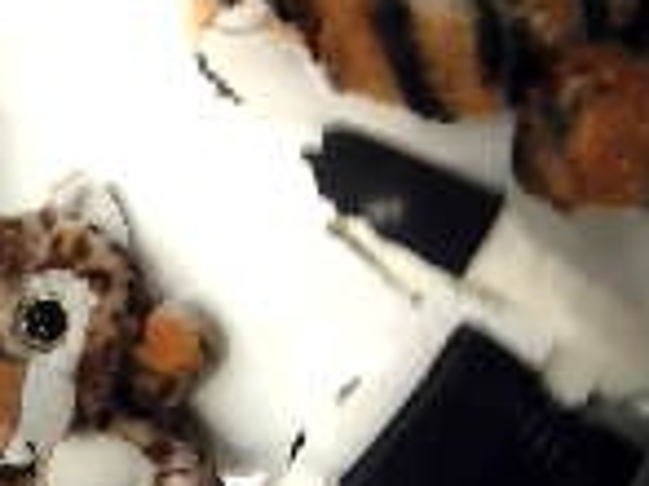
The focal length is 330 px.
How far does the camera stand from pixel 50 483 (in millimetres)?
74

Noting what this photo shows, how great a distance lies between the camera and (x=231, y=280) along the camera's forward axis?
0.108 m

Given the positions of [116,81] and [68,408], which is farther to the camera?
[116,81]

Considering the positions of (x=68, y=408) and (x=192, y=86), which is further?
(x=192, y=86)

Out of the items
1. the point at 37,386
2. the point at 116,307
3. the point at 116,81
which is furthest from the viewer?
the point at 116,81

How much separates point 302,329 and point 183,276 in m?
0.050

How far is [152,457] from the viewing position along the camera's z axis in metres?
0.090

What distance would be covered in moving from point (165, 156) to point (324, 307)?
0.079 m

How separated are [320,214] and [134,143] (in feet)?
0.274

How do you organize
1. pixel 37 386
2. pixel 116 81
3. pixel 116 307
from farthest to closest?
pixel 116 81 → pixel 116 307 → pixel 37 386

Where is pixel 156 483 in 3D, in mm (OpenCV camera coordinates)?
(-52, 80, 84)

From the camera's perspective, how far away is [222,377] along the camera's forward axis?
0.114m

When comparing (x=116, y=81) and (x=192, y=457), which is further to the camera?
(x=116, y=81)

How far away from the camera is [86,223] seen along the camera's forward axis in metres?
0.101

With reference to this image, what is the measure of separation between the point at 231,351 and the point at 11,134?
0.219 metres

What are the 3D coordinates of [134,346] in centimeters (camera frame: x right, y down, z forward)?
(-6.3, 3.5, 9.7)

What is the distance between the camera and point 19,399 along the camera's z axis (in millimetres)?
62

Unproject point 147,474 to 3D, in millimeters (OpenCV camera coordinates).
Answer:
(-57, 79, 86)

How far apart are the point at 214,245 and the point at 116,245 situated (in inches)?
1.47

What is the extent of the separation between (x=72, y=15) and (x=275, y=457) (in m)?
0.240

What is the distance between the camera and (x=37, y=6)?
139 millimetres

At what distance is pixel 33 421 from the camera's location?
0.203 feet

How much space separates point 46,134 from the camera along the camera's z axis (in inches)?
5.56
